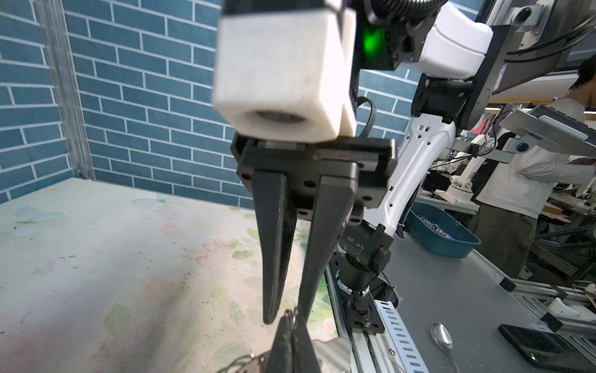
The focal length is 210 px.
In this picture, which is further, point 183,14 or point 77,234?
point 183,14

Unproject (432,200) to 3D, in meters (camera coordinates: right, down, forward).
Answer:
(0.741, 0.006, 1.096)

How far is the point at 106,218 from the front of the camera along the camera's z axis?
0.46 m

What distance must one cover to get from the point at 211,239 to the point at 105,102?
0.46m

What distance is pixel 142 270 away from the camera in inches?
14.46

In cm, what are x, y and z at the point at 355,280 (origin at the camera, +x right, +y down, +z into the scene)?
(11.9, 13.9, 38.7)

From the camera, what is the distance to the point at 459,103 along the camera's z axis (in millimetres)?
319

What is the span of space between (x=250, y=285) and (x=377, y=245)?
0.24 meters

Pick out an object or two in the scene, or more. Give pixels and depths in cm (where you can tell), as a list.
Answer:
- phone [542, 342]
- blue tray [441, 232]
- spoon [441, 336]: 37.1 cm

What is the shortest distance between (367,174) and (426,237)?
2.200ft

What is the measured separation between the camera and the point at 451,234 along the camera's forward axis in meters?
0.74

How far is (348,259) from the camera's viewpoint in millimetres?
397

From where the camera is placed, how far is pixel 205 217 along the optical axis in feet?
1.80

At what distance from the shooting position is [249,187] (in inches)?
5.61

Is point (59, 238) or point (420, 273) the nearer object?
point (59, 238)

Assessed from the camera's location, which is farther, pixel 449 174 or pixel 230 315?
pixel 449 174

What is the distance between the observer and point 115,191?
1.848 feet

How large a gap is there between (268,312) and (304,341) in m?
0.05
